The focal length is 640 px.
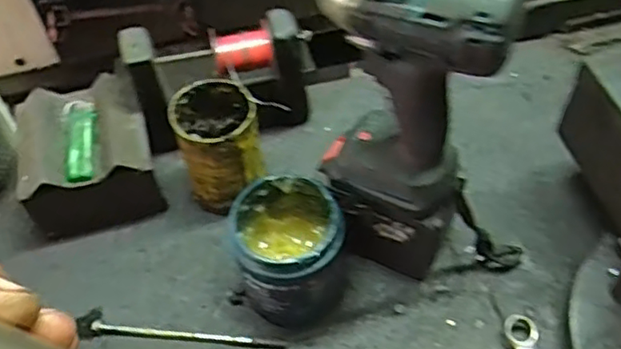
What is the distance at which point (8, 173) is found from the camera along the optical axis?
0.401 ft

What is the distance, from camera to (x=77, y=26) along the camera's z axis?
1.330 m

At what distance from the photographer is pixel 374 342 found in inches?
21.76

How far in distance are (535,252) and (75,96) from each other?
0.467m

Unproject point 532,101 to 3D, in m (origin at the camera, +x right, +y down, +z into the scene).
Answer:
(0.250, -0.082, 0.721)

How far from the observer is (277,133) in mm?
695

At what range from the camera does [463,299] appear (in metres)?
0.572

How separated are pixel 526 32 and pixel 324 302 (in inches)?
16.71

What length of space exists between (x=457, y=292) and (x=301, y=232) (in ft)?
0.493

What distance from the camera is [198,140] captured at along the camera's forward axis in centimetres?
55.7

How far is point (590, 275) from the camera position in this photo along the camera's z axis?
1.772 ft

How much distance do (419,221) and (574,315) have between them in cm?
14.9

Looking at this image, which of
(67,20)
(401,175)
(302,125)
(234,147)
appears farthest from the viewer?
(67,20)

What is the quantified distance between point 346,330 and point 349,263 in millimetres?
62

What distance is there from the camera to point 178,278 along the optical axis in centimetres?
59.7

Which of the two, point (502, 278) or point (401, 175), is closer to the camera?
point (401, 175)

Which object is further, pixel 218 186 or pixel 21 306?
pixel 218 186

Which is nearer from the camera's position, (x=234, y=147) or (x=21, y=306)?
(x=21, y=306)

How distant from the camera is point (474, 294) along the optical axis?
1.888 ft

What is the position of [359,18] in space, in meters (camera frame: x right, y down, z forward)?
(0.031, -0.097, 0.399)

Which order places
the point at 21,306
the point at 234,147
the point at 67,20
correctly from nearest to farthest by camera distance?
the point at 21,306
the point at 234,147
the point at 67,20

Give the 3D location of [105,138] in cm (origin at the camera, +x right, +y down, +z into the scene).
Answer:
(-19.1, -3.4, 59.7)

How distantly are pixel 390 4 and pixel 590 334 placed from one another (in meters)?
0.313
